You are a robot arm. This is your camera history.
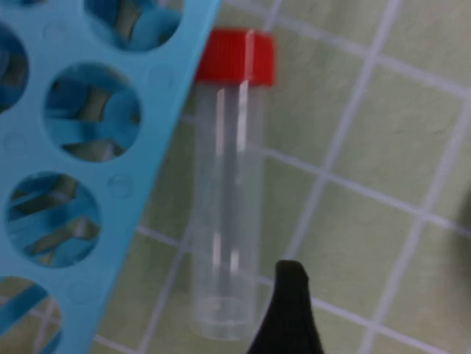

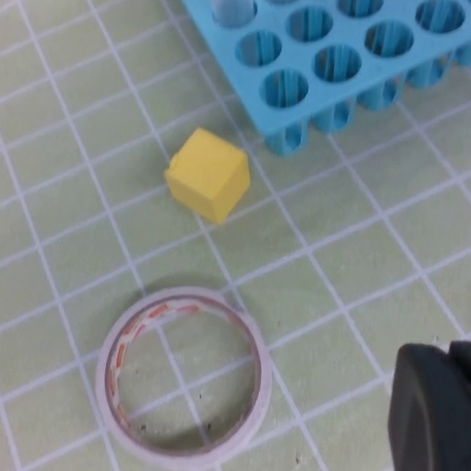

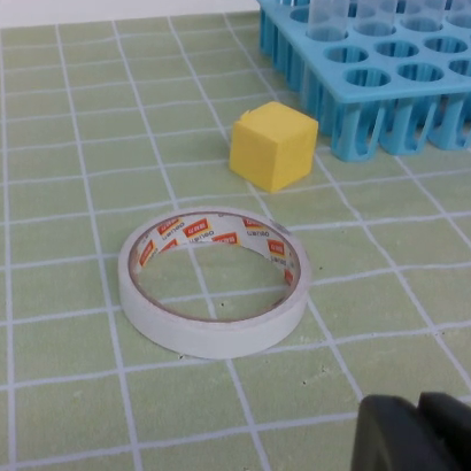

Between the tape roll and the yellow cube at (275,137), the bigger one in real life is the tape roll.
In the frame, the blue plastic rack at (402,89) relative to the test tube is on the right.
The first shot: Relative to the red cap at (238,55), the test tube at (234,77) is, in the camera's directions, 0.1 cm left, 0.6 cm down and 0.1 cm forward.
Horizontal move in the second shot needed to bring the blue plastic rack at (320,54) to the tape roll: left.
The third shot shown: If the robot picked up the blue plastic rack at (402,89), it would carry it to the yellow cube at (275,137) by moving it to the left in the frame.
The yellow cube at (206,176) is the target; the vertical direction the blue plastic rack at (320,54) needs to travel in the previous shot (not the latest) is down.
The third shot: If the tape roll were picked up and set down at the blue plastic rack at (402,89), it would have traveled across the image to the right.
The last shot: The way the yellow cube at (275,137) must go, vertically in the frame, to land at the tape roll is down.
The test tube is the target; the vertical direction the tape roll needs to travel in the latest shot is up.
